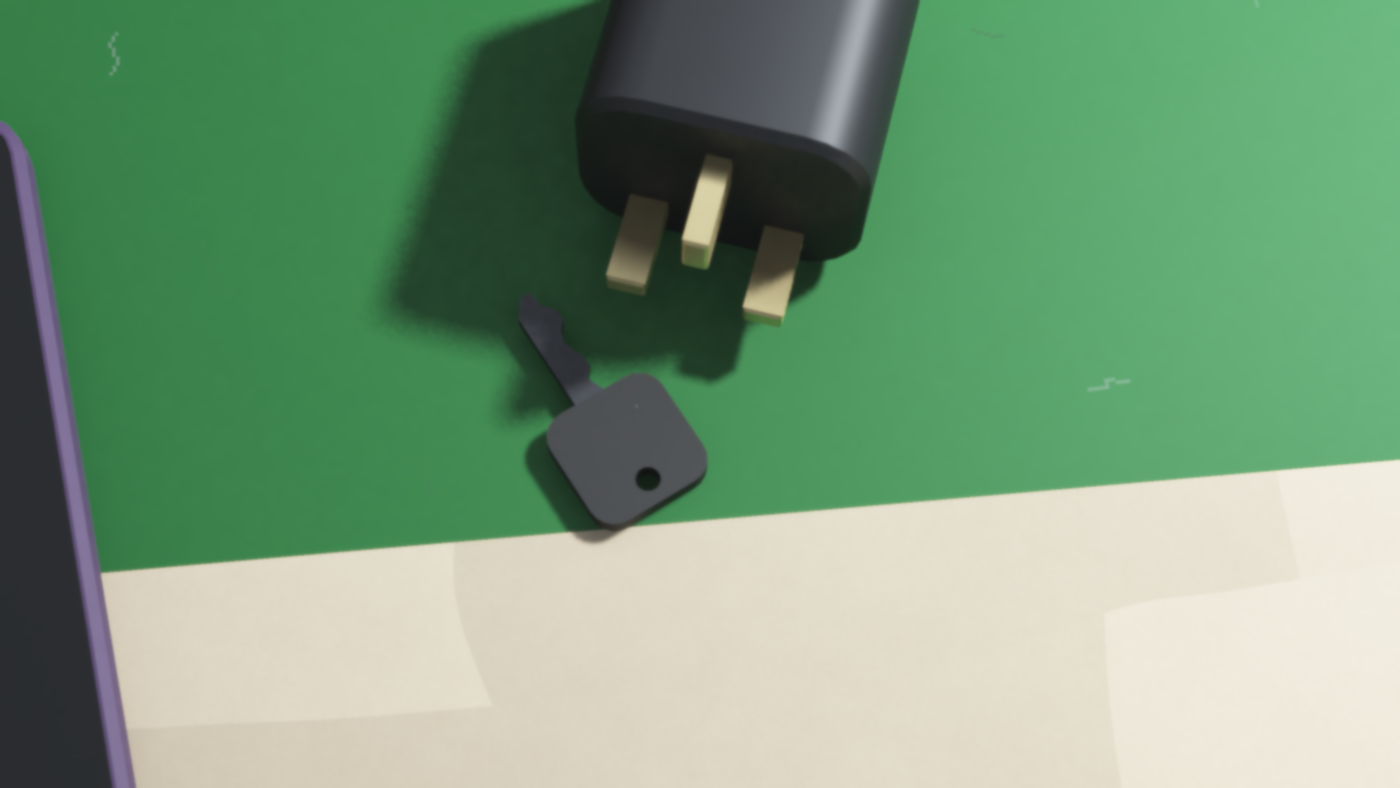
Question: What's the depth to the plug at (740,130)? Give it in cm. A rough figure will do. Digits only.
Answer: 31

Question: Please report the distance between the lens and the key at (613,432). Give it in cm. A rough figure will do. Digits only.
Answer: 33

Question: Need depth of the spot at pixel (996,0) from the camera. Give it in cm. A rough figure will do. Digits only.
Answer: 36

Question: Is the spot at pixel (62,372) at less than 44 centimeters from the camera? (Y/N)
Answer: Y.

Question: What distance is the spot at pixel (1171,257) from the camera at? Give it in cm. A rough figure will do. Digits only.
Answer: 34

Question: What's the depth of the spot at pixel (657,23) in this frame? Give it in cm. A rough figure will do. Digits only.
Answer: 31

